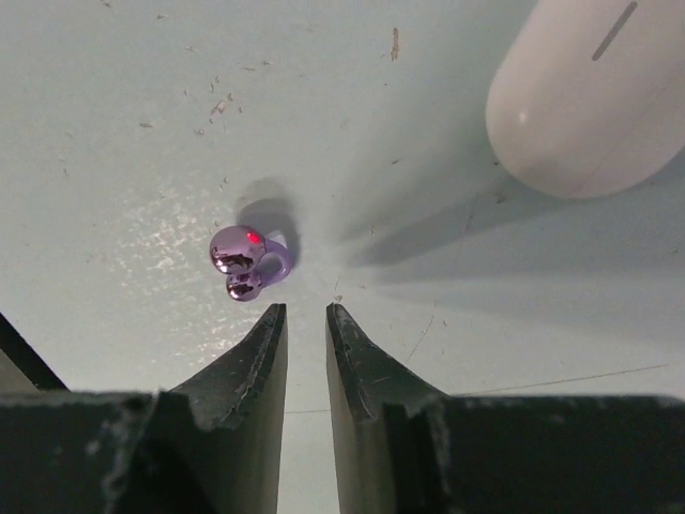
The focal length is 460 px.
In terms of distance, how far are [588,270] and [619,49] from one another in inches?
2.61

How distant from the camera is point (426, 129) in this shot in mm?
124

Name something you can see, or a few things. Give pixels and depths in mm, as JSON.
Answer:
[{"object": "purple earbud", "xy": [244, 260], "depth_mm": 150}, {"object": "white case", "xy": [621, 91], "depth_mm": 88}]

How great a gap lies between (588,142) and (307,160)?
7.4cm

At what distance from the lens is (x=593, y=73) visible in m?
0.088

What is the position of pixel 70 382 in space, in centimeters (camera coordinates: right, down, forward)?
(-15.8, 7.3, 25.3)

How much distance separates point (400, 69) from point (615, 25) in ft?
0.157

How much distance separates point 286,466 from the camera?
235 mm

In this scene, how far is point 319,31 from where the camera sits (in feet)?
0.386

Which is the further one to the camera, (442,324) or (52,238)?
(52,238)

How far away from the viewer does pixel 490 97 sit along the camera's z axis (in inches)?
4.14

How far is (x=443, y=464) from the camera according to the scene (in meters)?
0.034

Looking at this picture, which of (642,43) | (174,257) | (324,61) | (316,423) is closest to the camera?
(642,43)

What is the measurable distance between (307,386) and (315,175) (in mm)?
96

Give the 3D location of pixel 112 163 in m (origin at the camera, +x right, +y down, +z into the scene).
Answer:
(-0.082, -0.033, 0.158)

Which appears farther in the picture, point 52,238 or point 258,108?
point 52,238

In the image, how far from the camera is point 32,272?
207mm

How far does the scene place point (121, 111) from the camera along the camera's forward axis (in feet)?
0.479
